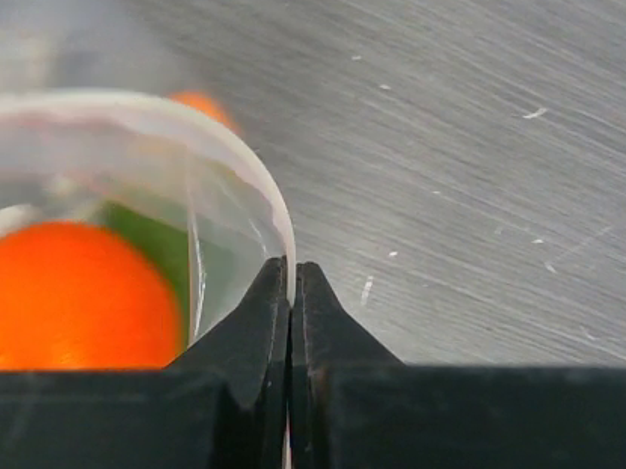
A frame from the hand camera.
depth to point <510, 321> ... 35 centimeters
point <8, 106> camera distance ... 28 centimeters
camera range to point <469, 6> ... 31 centimeters
point <531, 136>–point <469, 6> distance ... 8 centimeters
closer to viewer point <567, 282> vs point <207, 15> ... point <207, 15>
camera range to point <373, 103> ... 31 centimeters
lens-to-point <531, 136> distance ... 33 centimeters
